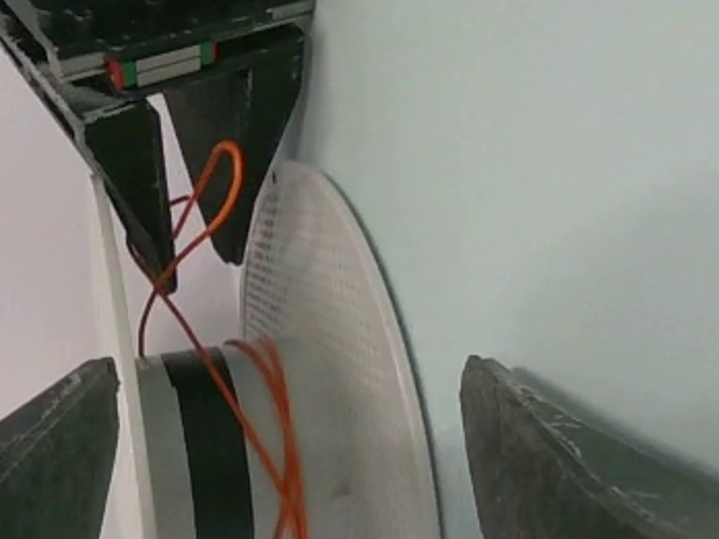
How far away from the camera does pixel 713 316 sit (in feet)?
0.343

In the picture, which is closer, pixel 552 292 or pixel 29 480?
pixel 29 480

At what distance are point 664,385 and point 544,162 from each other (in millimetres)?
43

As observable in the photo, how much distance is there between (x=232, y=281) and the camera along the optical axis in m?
0.402

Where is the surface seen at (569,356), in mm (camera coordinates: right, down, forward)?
(34, 14, 135)

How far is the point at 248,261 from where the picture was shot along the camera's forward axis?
32.8 cm

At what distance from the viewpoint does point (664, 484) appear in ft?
0.295

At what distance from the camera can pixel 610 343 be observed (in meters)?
0.124

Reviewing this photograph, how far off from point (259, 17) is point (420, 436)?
0.124 m

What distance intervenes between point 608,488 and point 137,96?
0.562ft

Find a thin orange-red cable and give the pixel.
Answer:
(290, 467)

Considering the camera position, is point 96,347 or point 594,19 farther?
point 96,347

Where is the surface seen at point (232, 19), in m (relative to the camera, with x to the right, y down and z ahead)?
(-0.035, -0.069, 0.222)

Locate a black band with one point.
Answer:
(224, 478)

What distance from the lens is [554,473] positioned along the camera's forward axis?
0.329ft

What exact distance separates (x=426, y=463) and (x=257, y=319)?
14.5 centimetres

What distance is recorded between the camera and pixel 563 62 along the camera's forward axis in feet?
0.427

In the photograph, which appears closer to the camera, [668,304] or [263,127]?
[668,304]

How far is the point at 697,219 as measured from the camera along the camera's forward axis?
106mm
